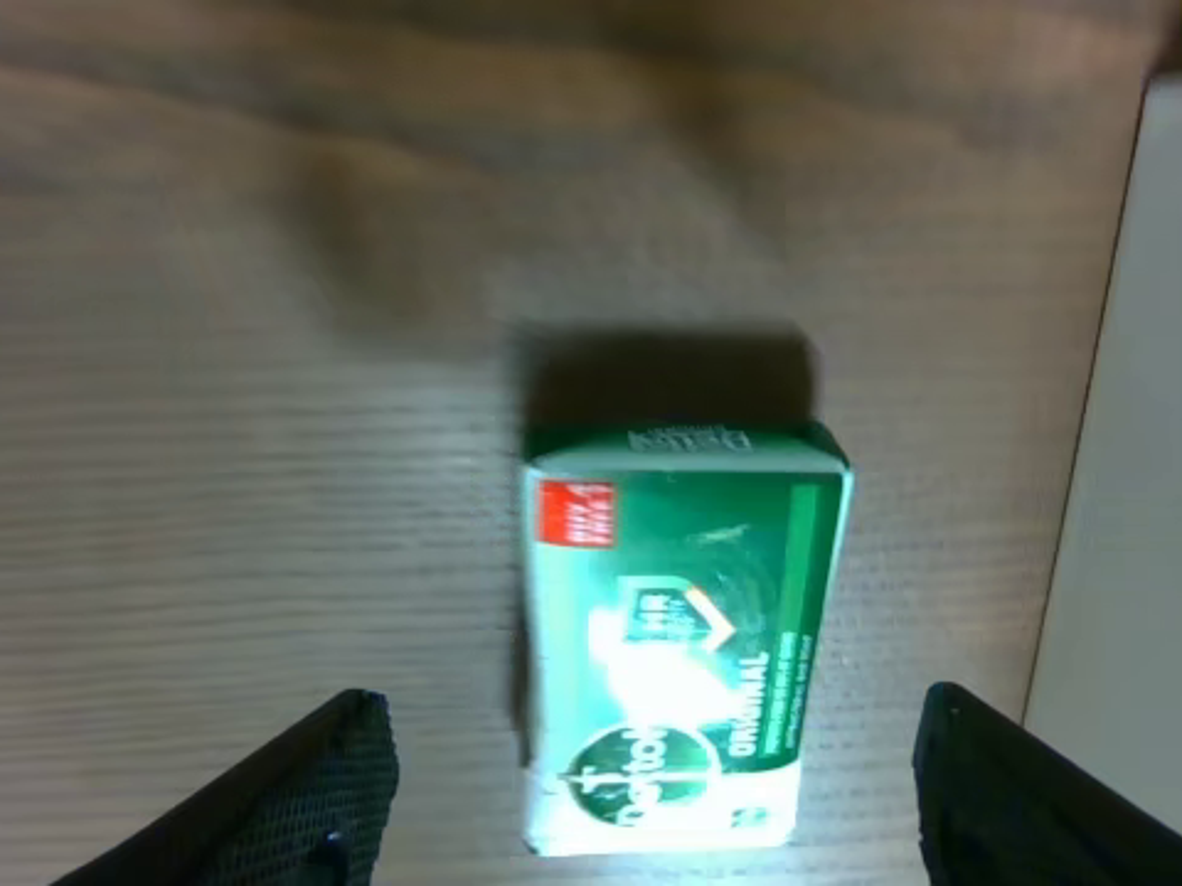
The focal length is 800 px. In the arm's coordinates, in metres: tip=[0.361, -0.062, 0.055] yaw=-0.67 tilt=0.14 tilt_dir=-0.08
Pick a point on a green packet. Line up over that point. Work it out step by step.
Green packet: at (685, 518)
Spot straight below the gripper: (601, 564)
Offset right in the image ~ 0.014 m
Offset up in the image ~ 0.007 m
Image right, in the arm's axes = (cos(yaw), sin(yaw)) = (cos(-0.67), sin(-0.67)) = (0.784, -0.621)
Image up, in the arm's axes = (-sin(yaw), cos(yaw)) = (0.621, 0.784)
Move = offset right * image right + offset up * image up = 0.014 * (0.784, -0.621) + 0.007 * (0.621, 0.784) = (0.015, -0.003) m
Target = tip + move = (0.361, -0.062) + (0.015, -0.003) = (0.376, -0.065) m
Length of the move = sqrt(0.015**2 + (-0.003)**2) = 0.015 m
Already lined up (within 0.02 m)? 0.015 < 0.02, so yes
